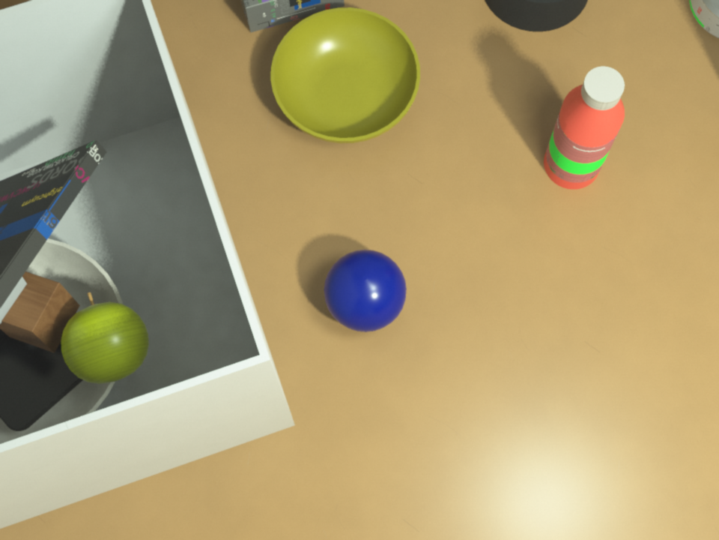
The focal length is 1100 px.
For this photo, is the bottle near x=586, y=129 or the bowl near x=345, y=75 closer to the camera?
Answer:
The bottle, I think.
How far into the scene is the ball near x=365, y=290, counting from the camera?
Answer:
Roughly 860 mm from the viewpoint.
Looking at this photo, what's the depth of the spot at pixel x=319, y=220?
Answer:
949 mm or so.
